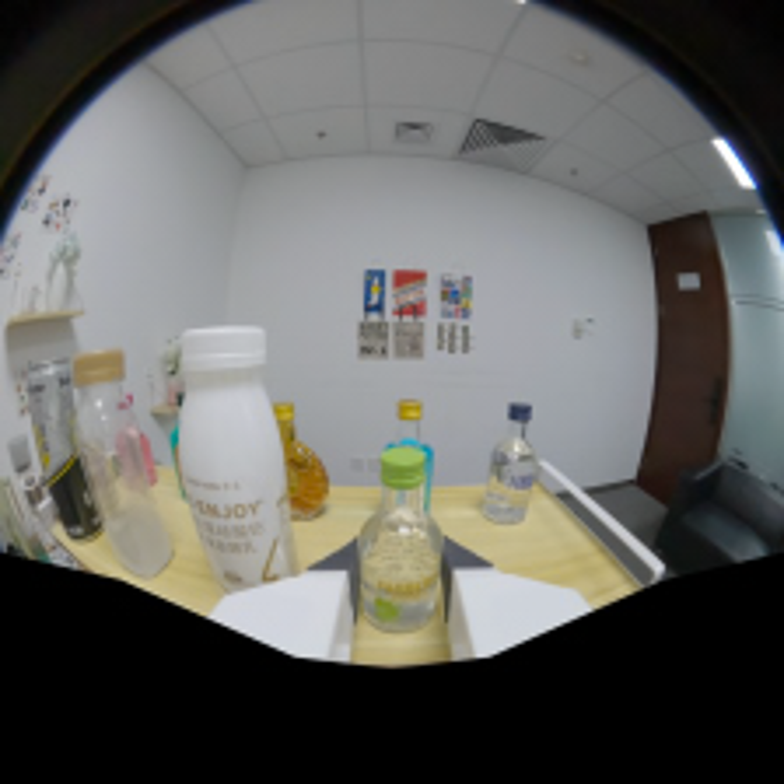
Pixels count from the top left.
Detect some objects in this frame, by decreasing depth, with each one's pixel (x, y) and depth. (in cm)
poster: [453, 337], 190.3 cm
poster: [407, 337], 189.4 cm
poster: [372, 337], 188.4 cm
poster: [456, 292], 185.6 cm
poster: [407, 285], 183.8 cm
poster: [376, 278], 182.3 cm
clear bottle with gold cap: [306, 474], 22.4 cm
clear bottle with gold cap: [411, 411], 21.7 cm
clear bottle with blue cap: [512, 470], 21.5 cm
white plastic bottle: [232, 467], 10.6 cm

